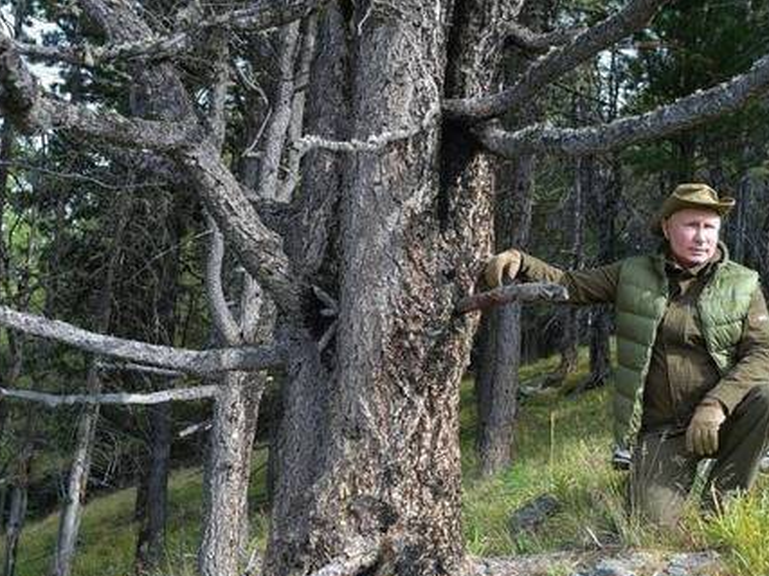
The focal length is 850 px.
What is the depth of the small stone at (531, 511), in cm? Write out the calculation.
Edges: (510, 532), (555, 496)
Actual size ~ 34.3 cm
Size in the image = sqrt((555 - 510)**2 + (532 - 496)**2) = 58 px
Depth = focal length * actual size / size in the image = 850 * 34.3 / 58 = 502.7 cm
